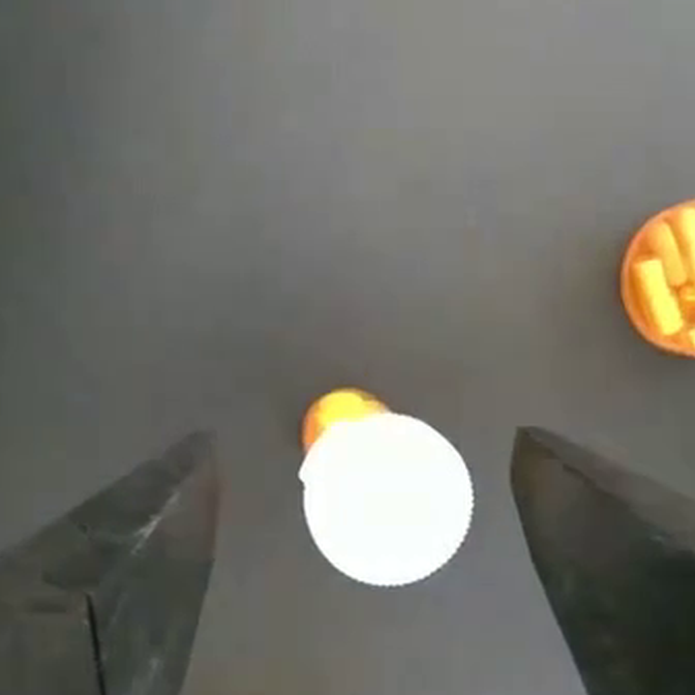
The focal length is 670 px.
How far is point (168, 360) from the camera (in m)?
0.162
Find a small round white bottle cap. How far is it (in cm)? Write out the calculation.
Pixel: (387, 487)
Edges: (371, 416), (405, 584)
Size in the image = √((405 − 371)² + (584 − 416)²) = 171 px
Physical size ≈ 2.7 cm
Distance from the camera = focal length × physical size / size in the image = 670 × 2.7 / 171 = 10.6 cm
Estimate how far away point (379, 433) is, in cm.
10.3
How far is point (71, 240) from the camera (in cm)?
16.1
